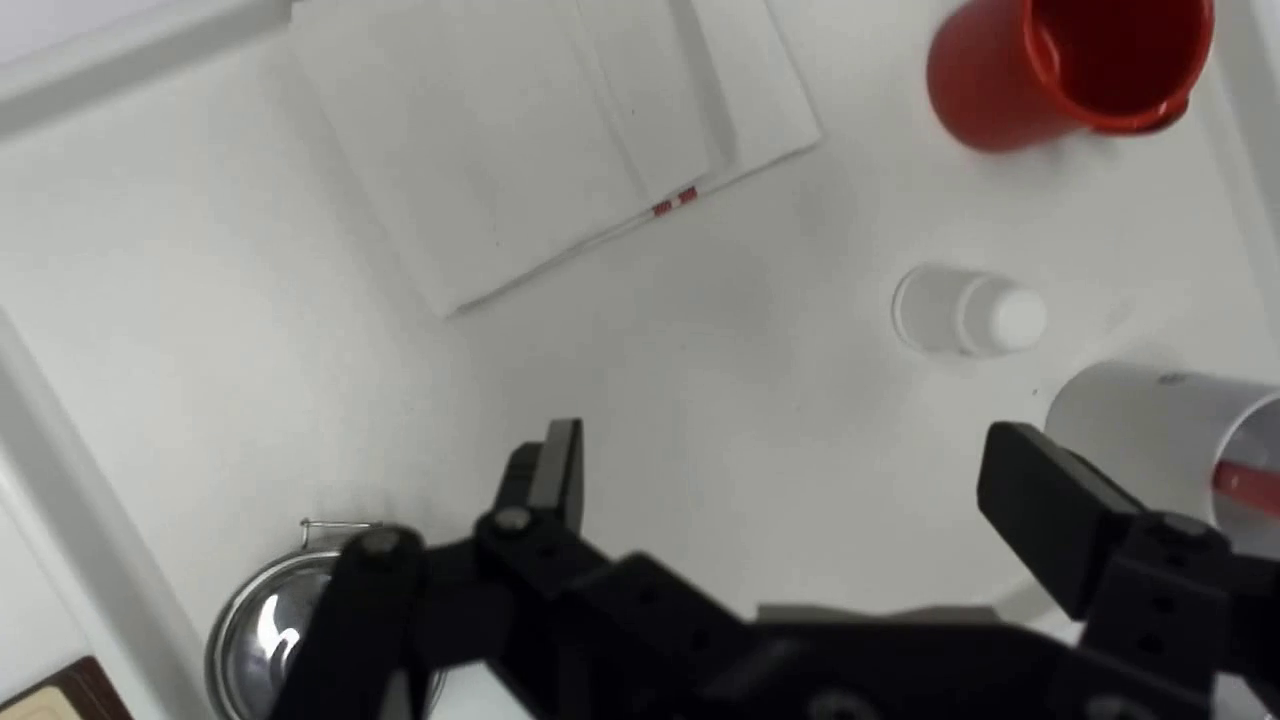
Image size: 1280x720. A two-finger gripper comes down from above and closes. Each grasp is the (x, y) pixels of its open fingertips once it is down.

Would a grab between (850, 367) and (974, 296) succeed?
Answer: No

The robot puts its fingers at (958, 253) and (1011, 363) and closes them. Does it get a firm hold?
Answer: Yes

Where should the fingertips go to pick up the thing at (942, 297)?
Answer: [[919, 261], [1031, 368]]

